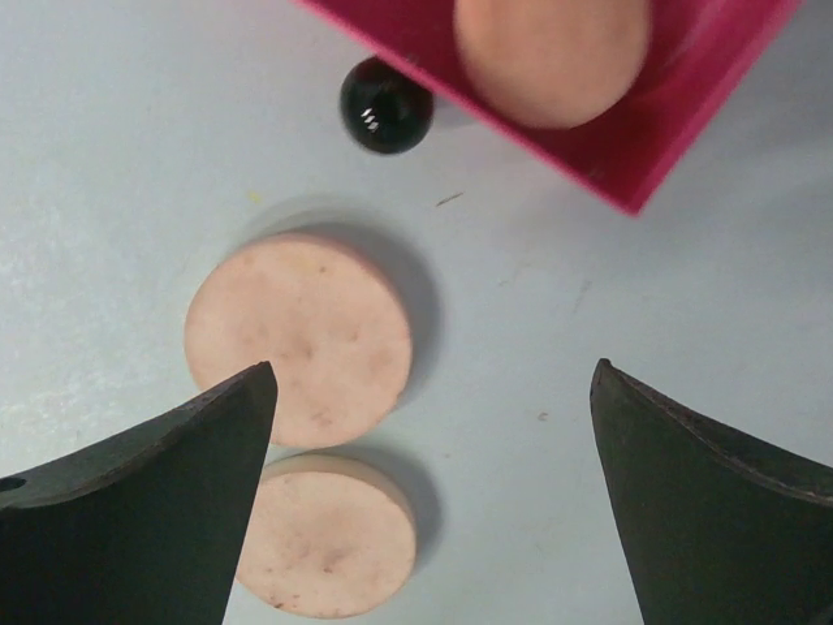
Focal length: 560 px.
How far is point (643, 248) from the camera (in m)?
0.223
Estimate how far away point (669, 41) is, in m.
0.188
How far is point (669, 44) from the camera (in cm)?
18.8
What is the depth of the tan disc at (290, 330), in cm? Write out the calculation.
True size ≈ 8.7 cm
Opposite edges: (212, 272), (394, 406)
Apparent size = √((394 − 212)² + (406 − 272)²) = 226 px
Distance from the camera = focal length × true size ÷ apparent size = 560 × 8.7 ÷ 226 = 21.6 cm
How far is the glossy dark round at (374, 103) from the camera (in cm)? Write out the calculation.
True size ≈ 2.9 cm
Opposite edges: (343, 84), (424, 136)
Apparent size = √((424 − 343)² + (136 − 84)²) = 96 px
Distance from the camera = focal length × true size ÷ apparent size = 560 × 2.9 ÷ 96 = 16.9 cm
